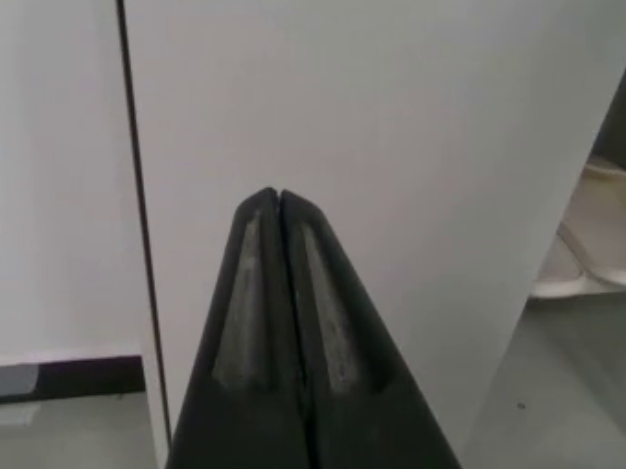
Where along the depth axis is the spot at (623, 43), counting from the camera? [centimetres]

Somewhere near 33.9cm.

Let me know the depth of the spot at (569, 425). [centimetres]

Looks like 68.3cm.

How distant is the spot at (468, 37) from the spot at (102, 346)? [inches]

Estimated: 24.0in.

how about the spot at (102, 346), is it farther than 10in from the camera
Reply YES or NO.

YES

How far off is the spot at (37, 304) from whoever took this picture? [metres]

The spot at (37, 304) sits about 0.692m away.

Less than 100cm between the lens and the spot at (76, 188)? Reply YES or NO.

YES

